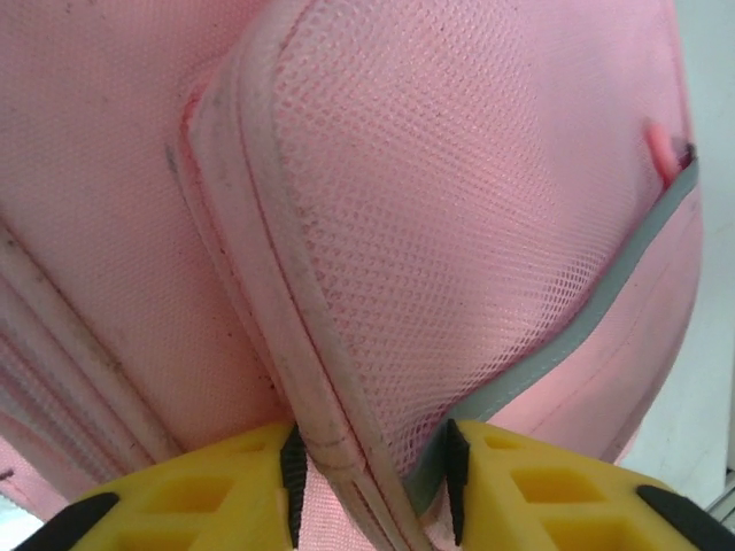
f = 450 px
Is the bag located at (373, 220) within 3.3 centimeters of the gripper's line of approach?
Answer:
No.
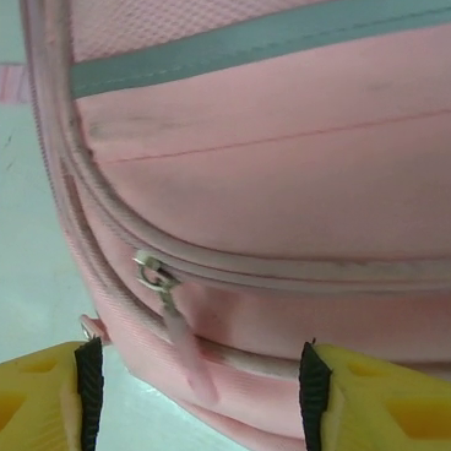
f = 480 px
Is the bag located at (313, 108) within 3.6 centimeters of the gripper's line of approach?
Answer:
No.
